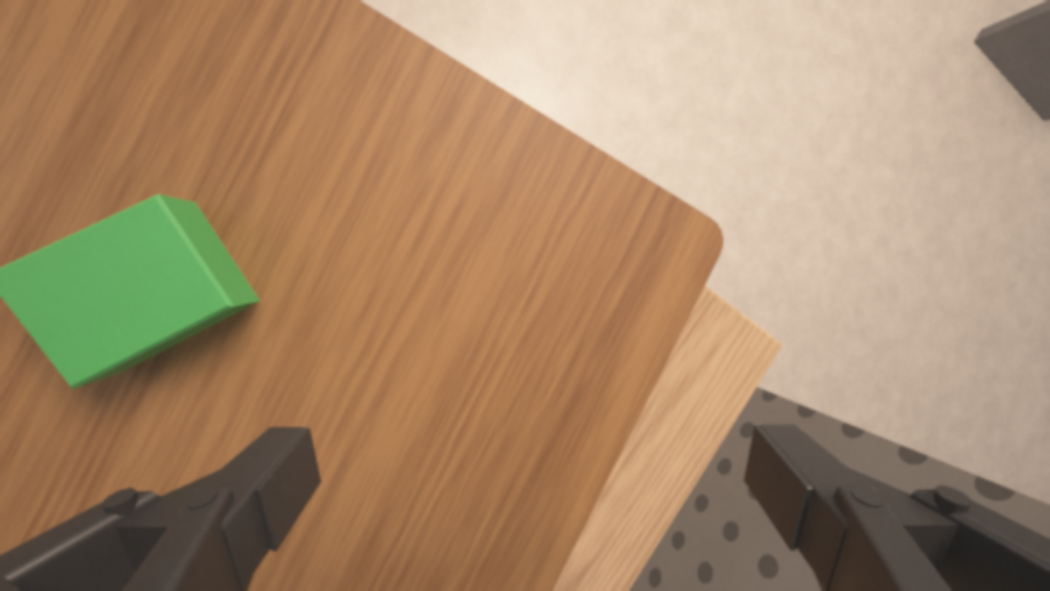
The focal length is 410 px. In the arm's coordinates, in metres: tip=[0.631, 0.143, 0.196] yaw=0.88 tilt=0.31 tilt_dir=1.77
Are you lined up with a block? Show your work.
Block: at (125, 288)
Going straight down, the gripper lands at: (484, 347)
Offset right in the image ~ -0.147 m
Offset up in the image ~ 0.038 m
Image right, in the arm's axes = (cos(yaw), sin(yaw)) = (cos(0.88), sin(0.88)) = (0.637, 0.771)
Image up, in the arm's axes = (-sin(yaw), cos(yaw)) = (-0.771, 0.637)
Move = offset right * image right + offset up * image up = -0.147 * (0.637, 0.771) + 0.038 * (-0.771, 0.637) = (-0.123, -0.089) m
Goal = tip + move = (0.631, 0.143) + (-0.123, -0.089) = (0.508, 0.054) m
Distance to move = sqrt((-0.123)**2 + (-0.089)**2) = 0.152 m
Lined up (within 0.02 m)? 0.152 >= 0.02, so no
